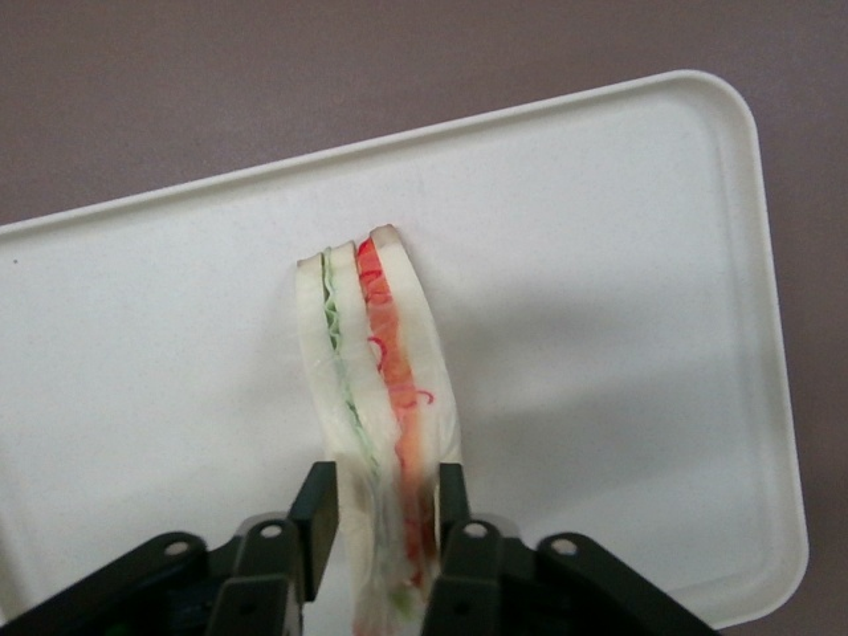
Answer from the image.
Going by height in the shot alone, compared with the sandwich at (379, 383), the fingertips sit lower.
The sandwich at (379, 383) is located 36 mm from the end effector's fingertips.
